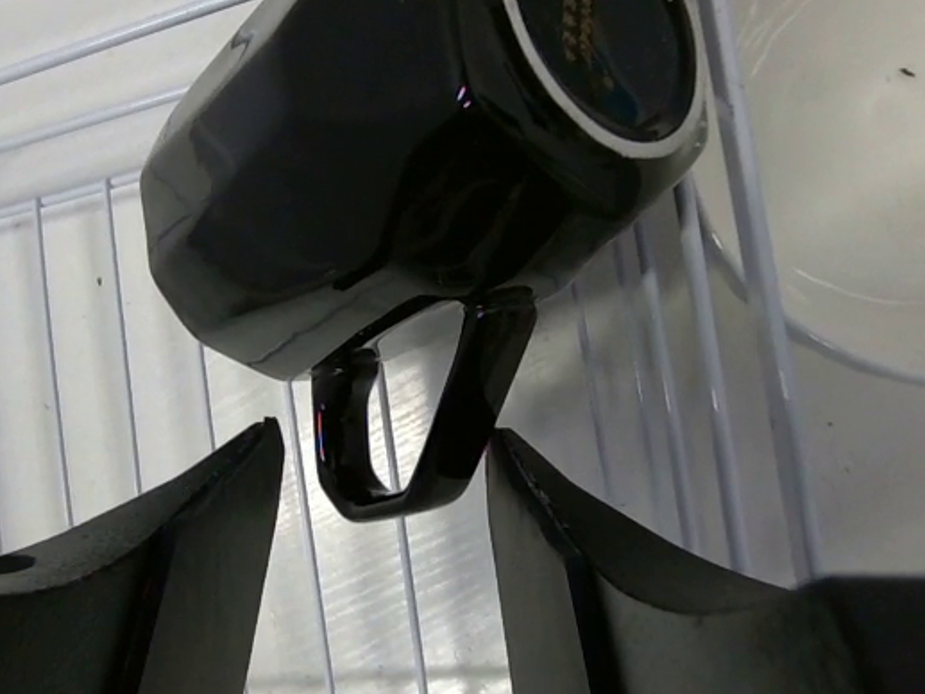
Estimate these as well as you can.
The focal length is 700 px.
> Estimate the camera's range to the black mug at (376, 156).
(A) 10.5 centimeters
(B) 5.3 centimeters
A
